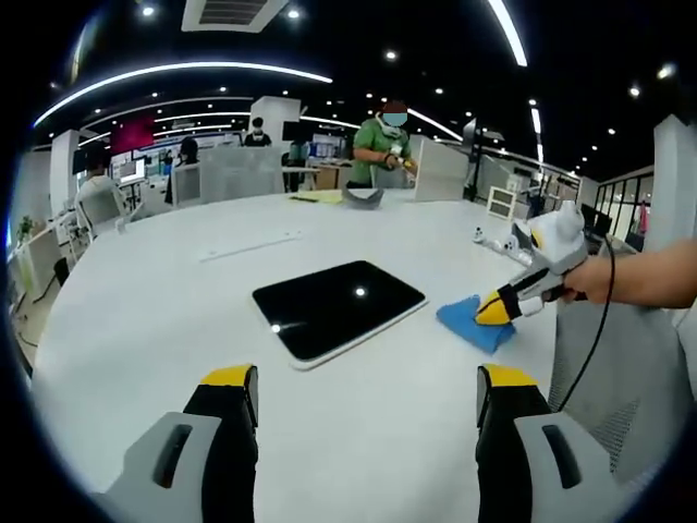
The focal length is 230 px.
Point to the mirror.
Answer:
(338,308)

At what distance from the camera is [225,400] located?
0.069 metres

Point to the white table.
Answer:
[142,327]

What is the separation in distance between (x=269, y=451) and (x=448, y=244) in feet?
2.083

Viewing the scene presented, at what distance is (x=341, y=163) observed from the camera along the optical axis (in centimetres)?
467.9

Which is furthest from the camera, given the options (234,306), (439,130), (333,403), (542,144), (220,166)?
(439,130)

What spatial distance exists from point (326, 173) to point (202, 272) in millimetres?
4542

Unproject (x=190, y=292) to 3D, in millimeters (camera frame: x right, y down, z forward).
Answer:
(-278, 42, 297)

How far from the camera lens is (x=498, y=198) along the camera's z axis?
1.273 meters

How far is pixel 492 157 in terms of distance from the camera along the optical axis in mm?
5456

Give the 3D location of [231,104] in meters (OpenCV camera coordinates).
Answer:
(-3.649, -4.533, 4.494)

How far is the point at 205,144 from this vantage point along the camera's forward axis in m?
4.616

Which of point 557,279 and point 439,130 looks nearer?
point 557,279

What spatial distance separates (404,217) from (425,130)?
238.55 inches

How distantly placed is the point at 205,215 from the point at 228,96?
617.1 centimetres

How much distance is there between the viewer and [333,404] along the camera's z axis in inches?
7.38

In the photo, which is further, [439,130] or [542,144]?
[439,130]

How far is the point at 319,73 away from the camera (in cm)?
351.6

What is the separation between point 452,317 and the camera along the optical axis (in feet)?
1.003
